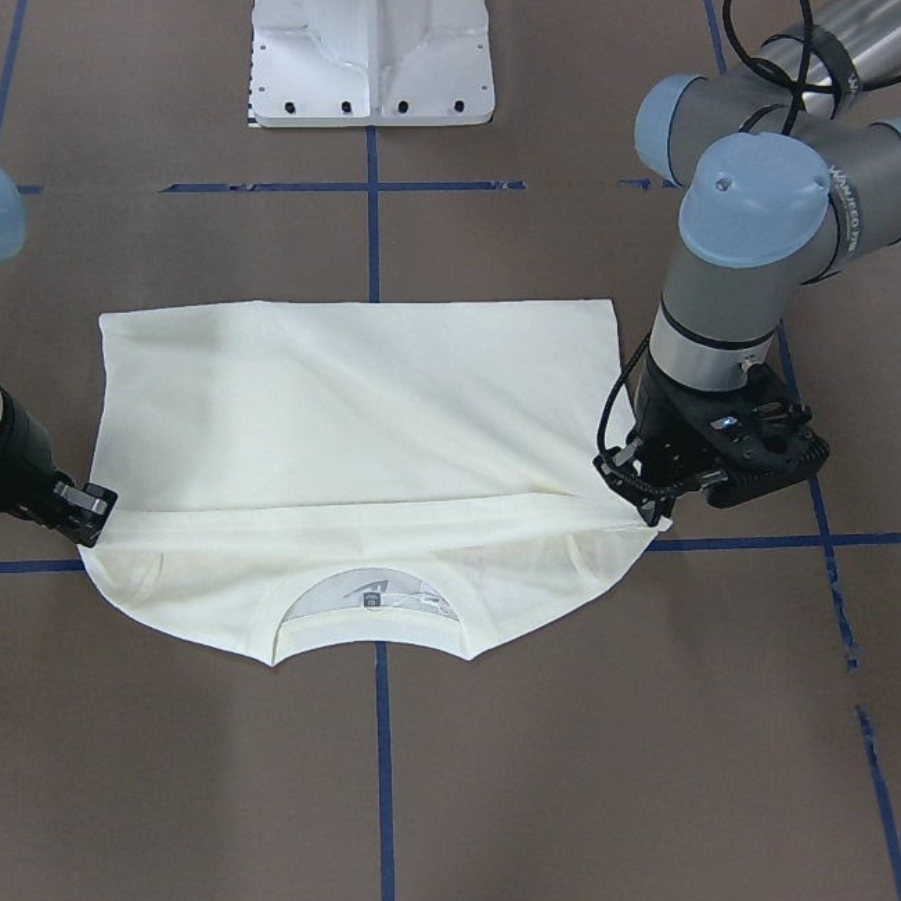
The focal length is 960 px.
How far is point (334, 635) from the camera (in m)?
0.803
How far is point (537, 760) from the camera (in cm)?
76.8
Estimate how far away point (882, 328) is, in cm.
96.0
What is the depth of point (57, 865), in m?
0.725
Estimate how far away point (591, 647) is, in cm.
81.1
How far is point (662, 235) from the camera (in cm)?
99.4
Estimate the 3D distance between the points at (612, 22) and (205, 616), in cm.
81.4
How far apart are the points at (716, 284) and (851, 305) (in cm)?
48.2
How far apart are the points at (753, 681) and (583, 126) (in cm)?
60.7
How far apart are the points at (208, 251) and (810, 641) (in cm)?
67.1
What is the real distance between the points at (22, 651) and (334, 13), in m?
0.691
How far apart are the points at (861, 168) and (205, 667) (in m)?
0.604
